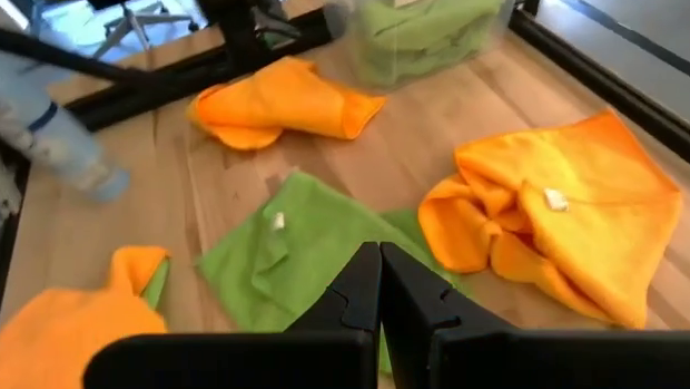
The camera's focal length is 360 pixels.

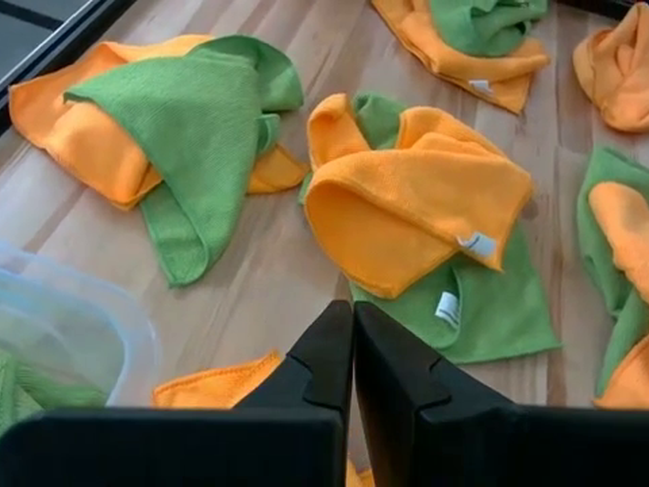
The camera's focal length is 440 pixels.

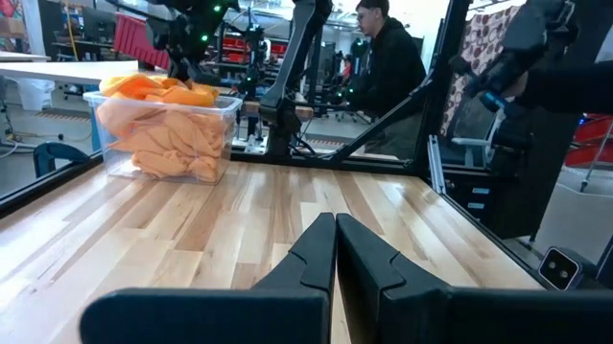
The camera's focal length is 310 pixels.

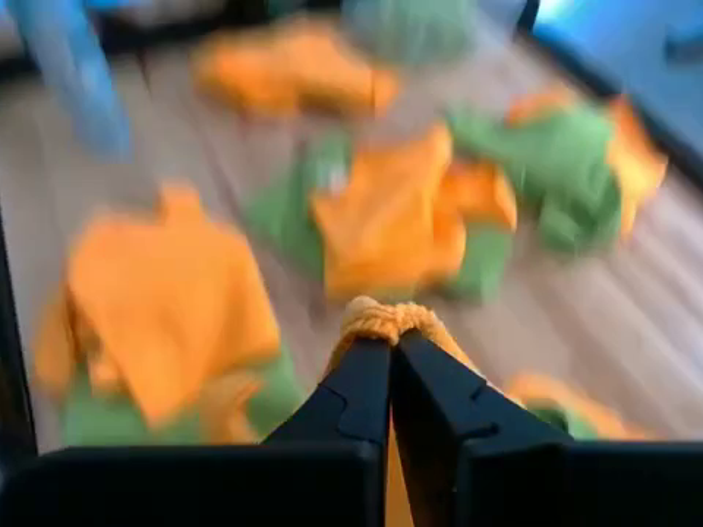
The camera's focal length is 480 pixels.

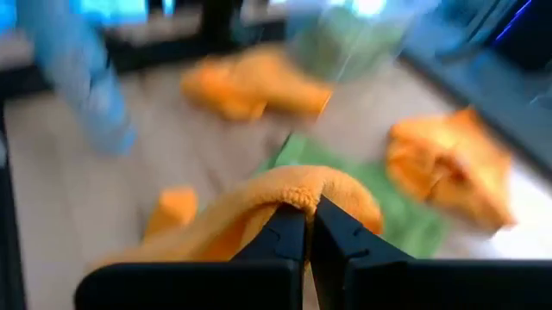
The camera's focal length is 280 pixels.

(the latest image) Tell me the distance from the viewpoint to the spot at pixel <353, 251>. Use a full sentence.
The range from the camera to the spot at pixel <353, 251> is 2.5 in.
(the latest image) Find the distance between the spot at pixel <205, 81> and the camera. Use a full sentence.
The spot at pixel <205, 81> has a depth from the camera of 18.3 in.
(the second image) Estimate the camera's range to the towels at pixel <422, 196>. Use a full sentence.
From the lens, the towels at pixel <422, 196> are about 13.2 in away.
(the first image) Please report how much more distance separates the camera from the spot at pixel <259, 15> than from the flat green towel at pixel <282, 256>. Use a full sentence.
The depth of the spot at pixel <259, 15> exceeds that of the flat green towel at pixel <282, 256> by 8.2 in.
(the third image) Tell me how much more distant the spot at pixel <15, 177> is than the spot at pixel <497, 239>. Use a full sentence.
Relative to the spot at pixel <497, 239>, the spot at pixel <15, 177> is further back by 78.8 in.
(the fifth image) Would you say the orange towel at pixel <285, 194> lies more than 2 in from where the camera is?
yes
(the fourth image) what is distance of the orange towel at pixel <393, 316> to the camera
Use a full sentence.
From the lens, the orange towel at pixel <393, 316> is about 4.1 in away.
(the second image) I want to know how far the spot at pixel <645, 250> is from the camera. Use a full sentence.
The z-distance from the camera to the spot at pixel <645, 250> is 13.3 in.
